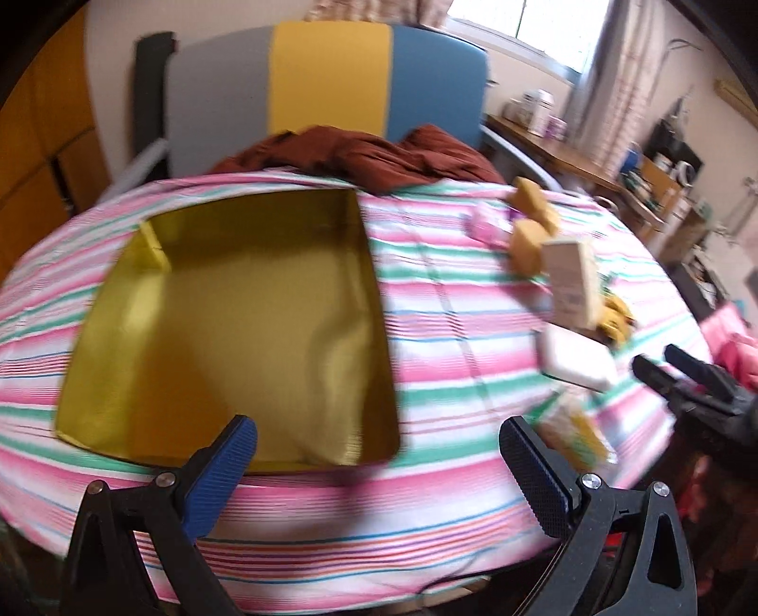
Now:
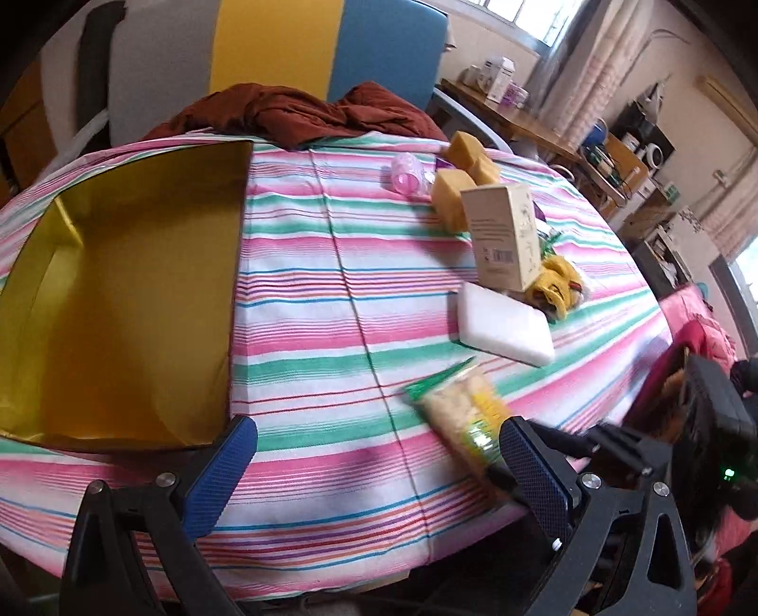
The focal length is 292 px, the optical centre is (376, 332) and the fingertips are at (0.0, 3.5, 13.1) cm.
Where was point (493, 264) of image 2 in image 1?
[566, 306]
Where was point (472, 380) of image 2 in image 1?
[569, 405]
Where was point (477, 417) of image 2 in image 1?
[578, 435]
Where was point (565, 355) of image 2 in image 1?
[623, 381]
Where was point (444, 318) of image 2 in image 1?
[532, 353]
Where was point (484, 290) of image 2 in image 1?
[561, 329]
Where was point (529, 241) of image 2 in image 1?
[594, 286]
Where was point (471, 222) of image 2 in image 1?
[548, 271]
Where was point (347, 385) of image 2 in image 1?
[469, 410]
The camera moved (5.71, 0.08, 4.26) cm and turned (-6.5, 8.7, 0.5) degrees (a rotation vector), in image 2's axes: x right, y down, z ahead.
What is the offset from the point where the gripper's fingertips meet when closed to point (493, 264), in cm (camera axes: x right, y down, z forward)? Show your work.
Match in image 1: (566, 306)
Lens distortion: too large to triangulate
Estimated depth ≈ 24.9 cm
Right of the camera ≈ 10.7 cm
Down from the camera ≈ -6.3 cm
From the fingertips = (right, down, depth) - fingertips = (10.7, -6.3, 24.9) - (0.0, 3.5, 13.1) = (10.7, -9.8, 11.8) cm
Would closing now pinch that exact spot? no
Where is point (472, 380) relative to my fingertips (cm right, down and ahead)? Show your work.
Match in image 1: (569, 405)
Lens distortion: too large to triangulate
Estimated depth ≈ 19.5 cm
Right of the camera ≈ 6.7 cm
Down from the camera ≈ 3.3 cm
From the fingertips = (right, down, depth) - fingertips = (6.7, 3.3, 19.5) - (0.0, 3.5, 13.1) = (6.7, -0.2, 6.4) cm
Would closing now pinch that exact spot? no
